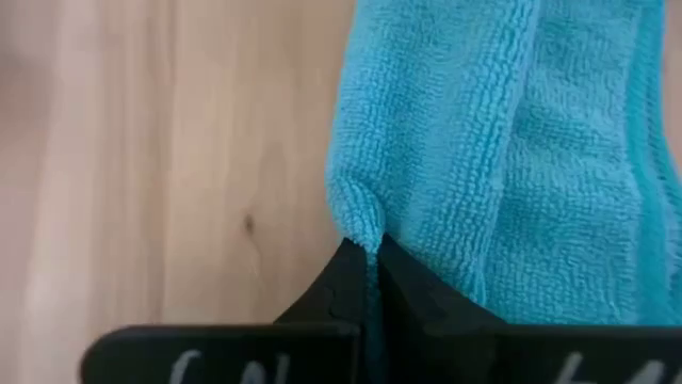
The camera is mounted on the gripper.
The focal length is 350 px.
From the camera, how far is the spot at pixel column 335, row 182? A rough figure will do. 11 cm
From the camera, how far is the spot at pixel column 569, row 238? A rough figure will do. 11 cm
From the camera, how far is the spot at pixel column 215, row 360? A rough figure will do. 4 cm
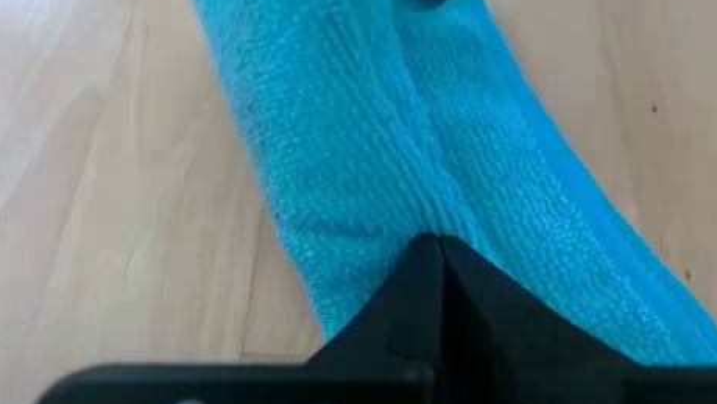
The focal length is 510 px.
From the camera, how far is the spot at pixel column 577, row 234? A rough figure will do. 11 cm
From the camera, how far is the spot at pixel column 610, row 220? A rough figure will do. 11 cm
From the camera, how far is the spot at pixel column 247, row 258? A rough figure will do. 11 cm
